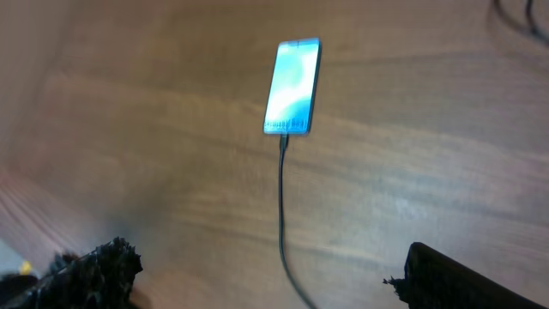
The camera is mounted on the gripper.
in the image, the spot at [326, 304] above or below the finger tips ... below
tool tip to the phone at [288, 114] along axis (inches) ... 13
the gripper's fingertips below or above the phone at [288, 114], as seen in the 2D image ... below
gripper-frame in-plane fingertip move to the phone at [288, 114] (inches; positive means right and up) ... (1, -2)
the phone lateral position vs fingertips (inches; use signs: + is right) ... 1
